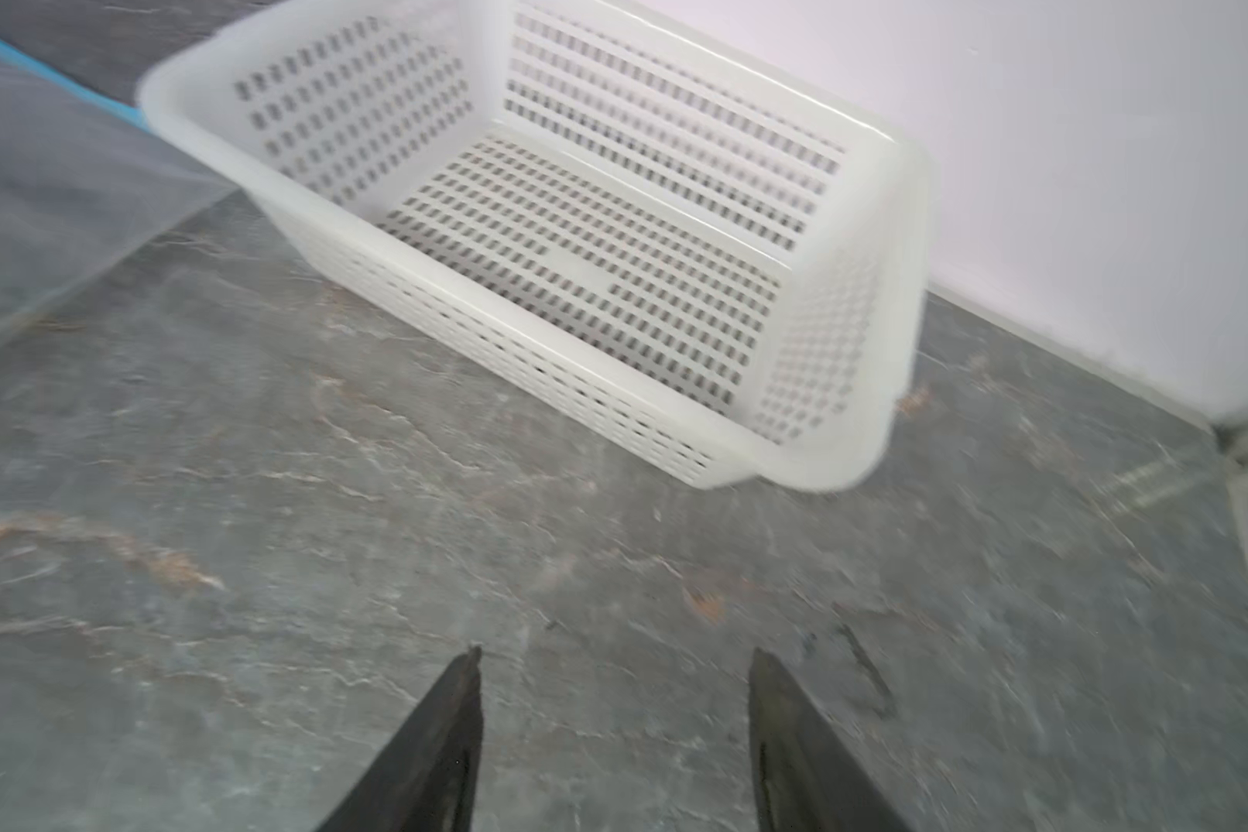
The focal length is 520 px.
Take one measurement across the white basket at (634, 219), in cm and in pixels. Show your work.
Real size ~ 35.4 cm
Edges: (266, 10), (909, 374)
Size in the image = sqrt((909 - 266)**2 + (374 - 10)**2) = 739 px
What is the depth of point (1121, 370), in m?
0.435
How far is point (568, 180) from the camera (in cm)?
39.8
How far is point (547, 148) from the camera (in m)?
0.413
